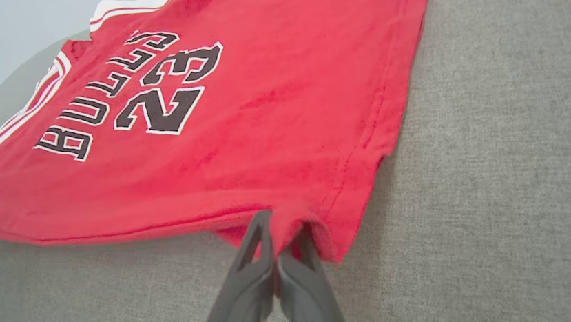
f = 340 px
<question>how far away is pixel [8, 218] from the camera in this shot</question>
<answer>0.232 m</answer>
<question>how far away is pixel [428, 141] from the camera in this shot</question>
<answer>0.166 m</answer>
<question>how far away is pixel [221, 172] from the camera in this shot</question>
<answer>0.196 m</answer>
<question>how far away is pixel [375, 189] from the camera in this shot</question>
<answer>0.161 m</answer>
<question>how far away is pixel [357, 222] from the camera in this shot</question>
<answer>0.140 m</answer>
